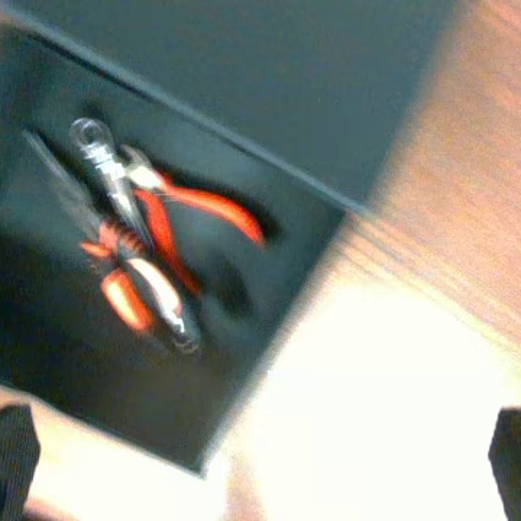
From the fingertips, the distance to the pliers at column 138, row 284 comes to 247 mm.
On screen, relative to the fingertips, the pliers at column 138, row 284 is higher.
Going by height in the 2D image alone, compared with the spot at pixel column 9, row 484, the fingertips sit higher.
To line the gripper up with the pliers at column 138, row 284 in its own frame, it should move 88 mm left and 80 mm down.
